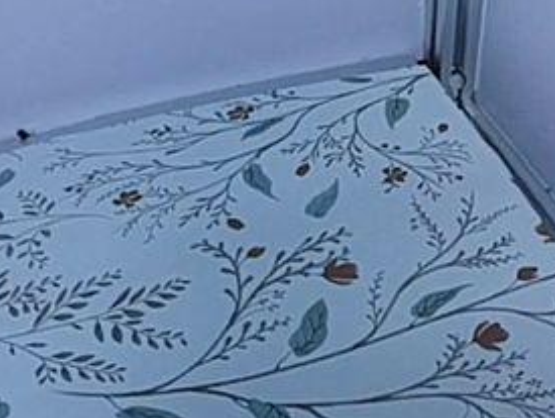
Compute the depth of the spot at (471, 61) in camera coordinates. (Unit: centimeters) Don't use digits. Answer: Forty-seven centimetres
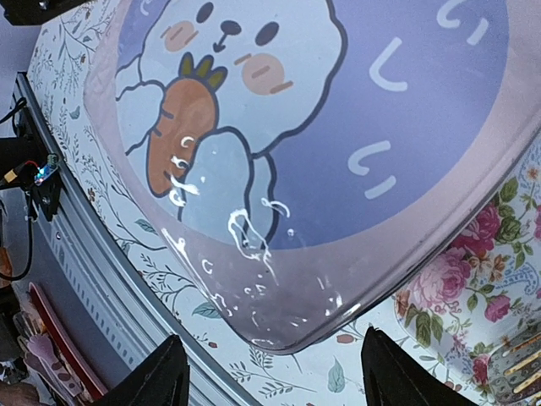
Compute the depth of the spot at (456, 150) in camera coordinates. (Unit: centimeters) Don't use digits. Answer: Six centimetres
